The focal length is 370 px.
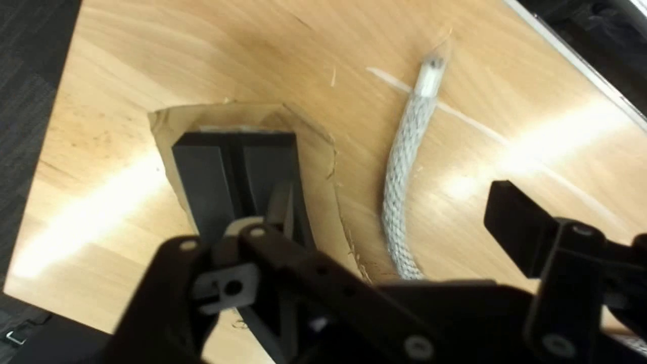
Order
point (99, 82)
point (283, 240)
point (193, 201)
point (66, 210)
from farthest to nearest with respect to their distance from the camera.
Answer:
point (66, 210)
point (99, 82)
point (193, 201)
point (283, 240)

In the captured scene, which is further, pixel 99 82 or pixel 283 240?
pixel 99 82

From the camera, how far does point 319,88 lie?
26.3cm

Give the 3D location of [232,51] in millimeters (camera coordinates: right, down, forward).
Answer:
(-63, -90, 255)

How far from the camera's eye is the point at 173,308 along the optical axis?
8.3 cm

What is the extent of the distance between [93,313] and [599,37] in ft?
1.706

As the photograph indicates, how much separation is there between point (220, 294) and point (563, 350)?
0.286 ft

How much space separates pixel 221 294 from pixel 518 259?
104 millimetres

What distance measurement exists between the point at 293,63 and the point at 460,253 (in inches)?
8.44

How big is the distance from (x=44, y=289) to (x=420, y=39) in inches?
17.55

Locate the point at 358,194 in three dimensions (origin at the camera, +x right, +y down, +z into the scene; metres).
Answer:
(0.028, 0.010, 0.305)

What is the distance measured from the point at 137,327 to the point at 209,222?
0.515 ft

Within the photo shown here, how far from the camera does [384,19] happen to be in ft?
0.781

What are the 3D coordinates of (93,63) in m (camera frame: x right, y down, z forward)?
(-0.167, -0.086, 0.269)

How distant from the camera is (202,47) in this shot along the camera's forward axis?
25.6cm

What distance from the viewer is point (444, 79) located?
25.5 cm

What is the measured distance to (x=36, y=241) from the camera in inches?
14.37

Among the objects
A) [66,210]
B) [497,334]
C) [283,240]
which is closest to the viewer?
[497,334]

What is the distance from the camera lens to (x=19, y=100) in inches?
47.16

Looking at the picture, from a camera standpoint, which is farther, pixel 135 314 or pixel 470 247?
pixel 470 247

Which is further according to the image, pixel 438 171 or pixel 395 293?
pixel 438 171

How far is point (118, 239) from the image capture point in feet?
1.151

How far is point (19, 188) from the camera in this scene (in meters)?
1.352
